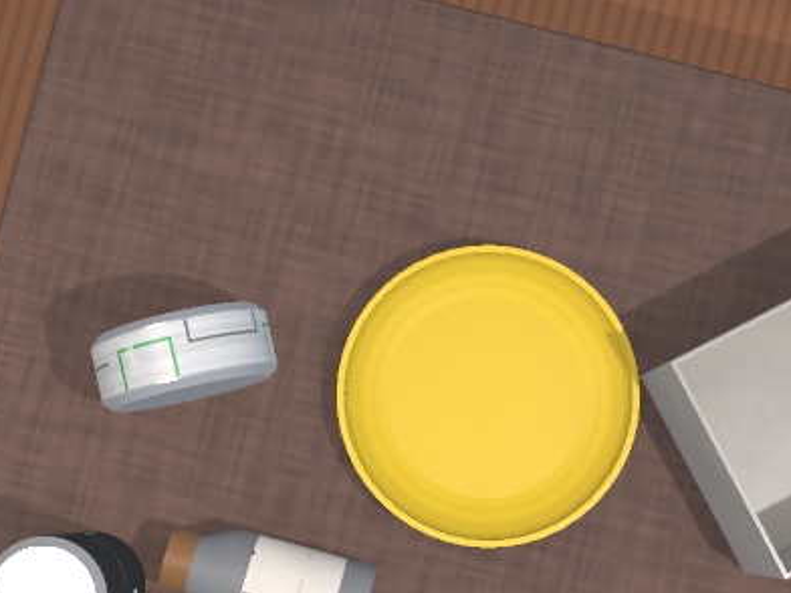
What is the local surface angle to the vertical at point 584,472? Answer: 58°
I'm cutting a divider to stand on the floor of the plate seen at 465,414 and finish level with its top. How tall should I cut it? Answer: 0.7 inches
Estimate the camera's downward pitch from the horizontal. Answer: 83°
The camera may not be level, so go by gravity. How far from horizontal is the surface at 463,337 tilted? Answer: 0°
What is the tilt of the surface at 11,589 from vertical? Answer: 90°
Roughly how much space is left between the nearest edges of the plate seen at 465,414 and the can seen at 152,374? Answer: 1.3 inches
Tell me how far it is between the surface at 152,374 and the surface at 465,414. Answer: 6.6 inches
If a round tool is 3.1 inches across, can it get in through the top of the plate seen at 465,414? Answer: Yes
